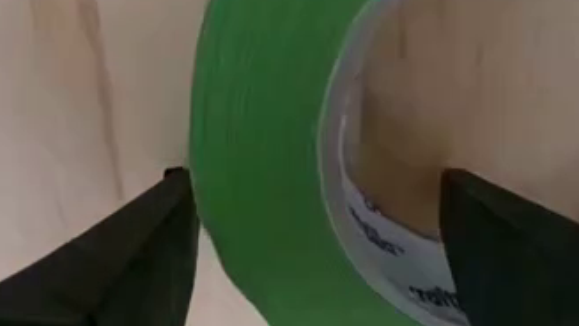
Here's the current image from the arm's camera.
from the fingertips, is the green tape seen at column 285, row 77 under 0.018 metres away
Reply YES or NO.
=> NO
